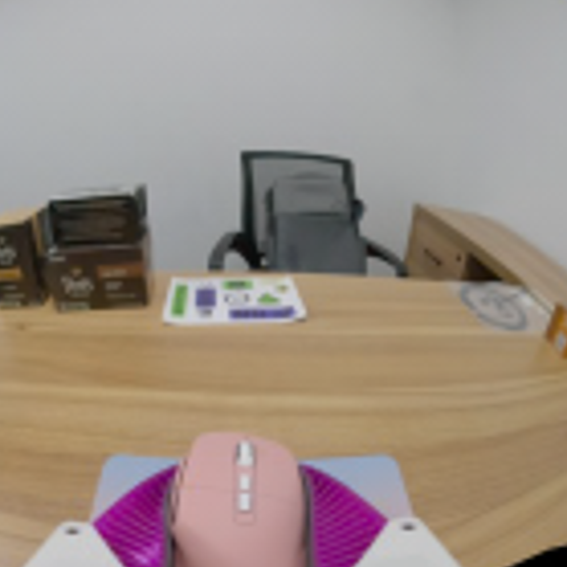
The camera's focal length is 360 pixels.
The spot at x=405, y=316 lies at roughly 0.545 metres from the camera.
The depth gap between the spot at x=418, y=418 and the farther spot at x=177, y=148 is 1.147 metres.
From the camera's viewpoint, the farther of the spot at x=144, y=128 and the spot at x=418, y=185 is the spot at x=418, y=185.
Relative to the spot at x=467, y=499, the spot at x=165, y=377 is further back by 0.118 metres.
